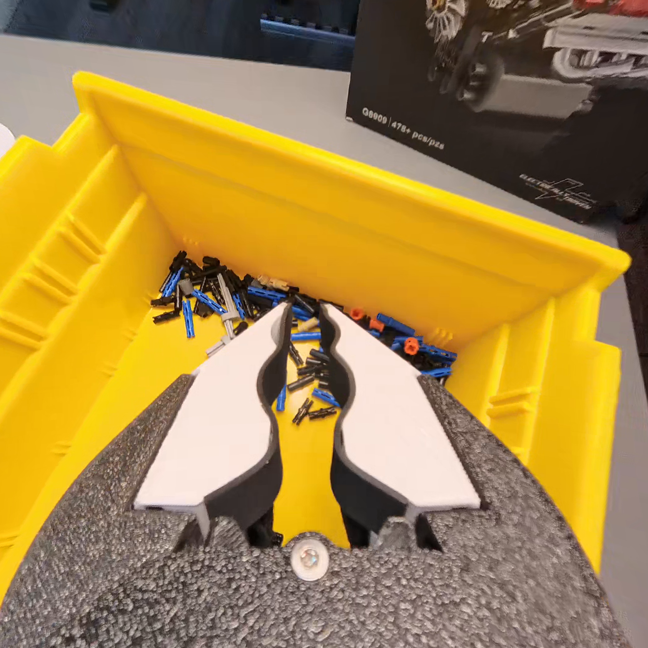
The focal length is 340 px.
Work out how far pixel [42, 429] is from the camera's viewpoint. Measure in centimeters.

15.2 cm

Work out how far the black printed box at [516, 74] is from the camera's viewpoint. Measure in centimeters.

19.6 cm

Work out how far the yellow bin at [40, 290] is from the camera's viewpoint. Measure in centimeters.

13.6 cm

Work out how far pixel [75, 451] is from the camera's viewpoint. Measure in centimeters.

17.2 cm

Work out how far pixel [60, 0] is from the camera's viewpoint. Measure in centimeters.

133.7 cm

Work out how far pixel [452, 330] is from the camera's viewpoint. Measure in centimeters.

18.5 cm

